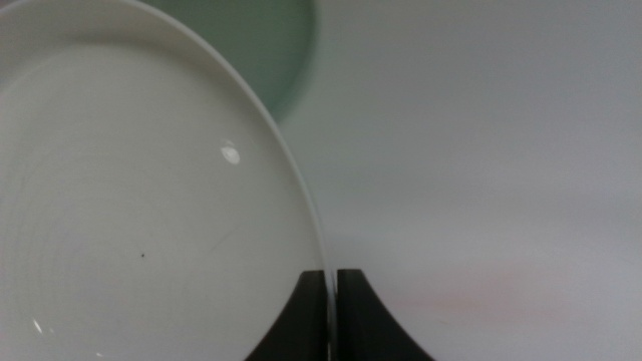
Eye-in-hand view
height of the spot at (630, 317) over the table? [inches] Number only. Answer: 0.0
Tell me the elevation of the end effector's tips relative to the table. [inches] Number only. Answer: 7.2
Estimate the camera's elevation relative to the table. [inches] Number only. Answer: 11.9
